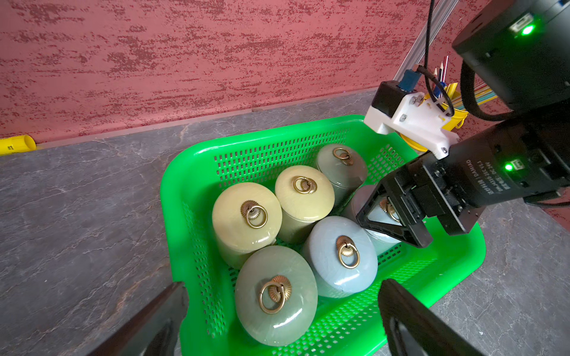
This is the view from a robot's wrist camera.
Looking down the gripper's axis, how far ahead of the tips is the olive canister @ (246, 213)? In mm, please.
114 mm
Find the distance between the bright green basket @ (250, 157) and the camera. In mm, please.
305 mm
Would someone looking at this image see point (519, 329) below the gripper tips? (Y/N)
Y
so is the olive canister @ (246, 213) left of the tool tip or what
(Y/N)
Y
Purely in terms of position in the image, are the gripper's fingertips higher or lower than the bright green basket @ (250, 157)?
lower
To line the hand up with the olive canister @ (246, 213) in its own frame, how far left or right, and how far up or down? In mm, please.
left 39 mm; down 43 mm
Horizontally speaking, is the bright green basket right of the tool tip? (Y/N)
N
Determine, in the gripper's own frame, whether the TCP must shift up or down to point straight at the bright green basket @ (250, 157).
down
